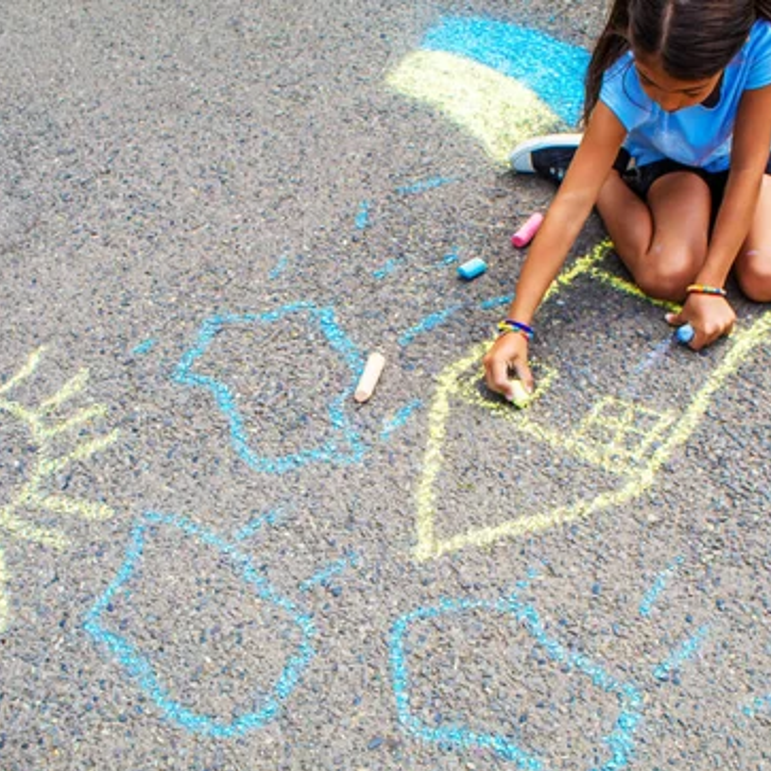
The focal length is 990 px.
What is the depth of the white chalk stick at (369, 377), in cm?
259.0
